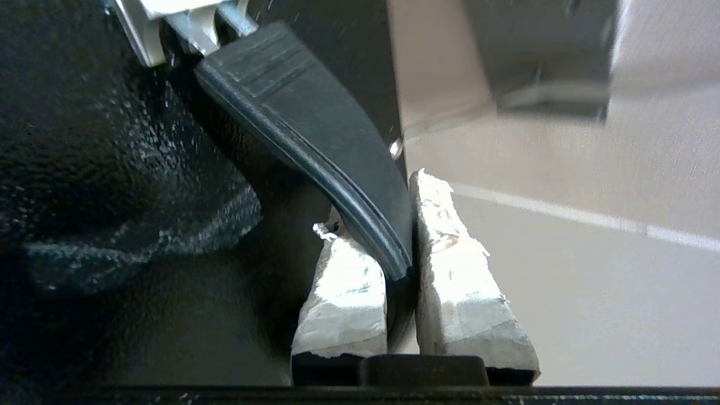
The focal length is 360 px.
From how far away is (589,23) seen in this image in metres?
0.226

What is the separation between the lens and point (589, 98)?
287 mm

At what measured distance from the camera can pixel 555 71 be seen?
27.4 cm

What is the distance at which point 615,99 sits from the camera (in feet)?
0.915

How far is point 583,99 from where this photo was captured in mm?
291

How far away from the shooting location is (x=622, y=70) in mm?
251

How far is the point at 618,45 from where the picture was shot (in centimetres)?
23.4

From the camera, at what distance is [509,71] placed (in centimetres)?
28.6

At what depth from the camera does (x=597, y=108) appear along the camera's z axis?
295 millimetres
